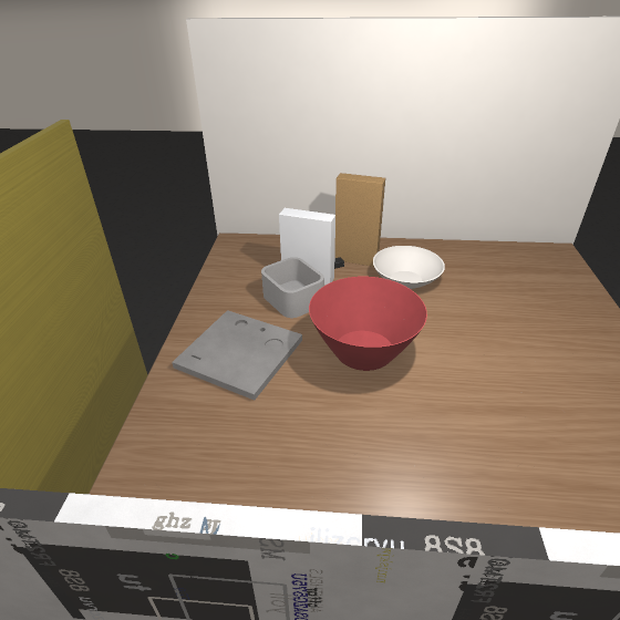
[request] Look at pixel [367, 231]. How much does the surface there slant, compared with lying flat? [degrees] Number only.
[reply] 90
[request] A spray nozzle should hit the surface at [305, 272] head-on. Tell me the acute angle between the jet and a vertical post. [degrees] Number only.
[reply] 89
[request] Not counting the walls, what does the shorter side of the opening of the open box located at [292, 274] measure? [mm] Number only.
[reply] 91
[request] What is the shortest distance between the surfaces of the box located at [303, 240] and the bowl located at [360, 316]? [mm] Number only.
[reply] 126
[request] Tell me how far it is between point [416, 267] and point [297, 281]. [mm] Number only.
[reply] 296
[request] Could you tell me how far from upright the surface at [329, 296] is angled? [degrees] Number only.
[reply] 23
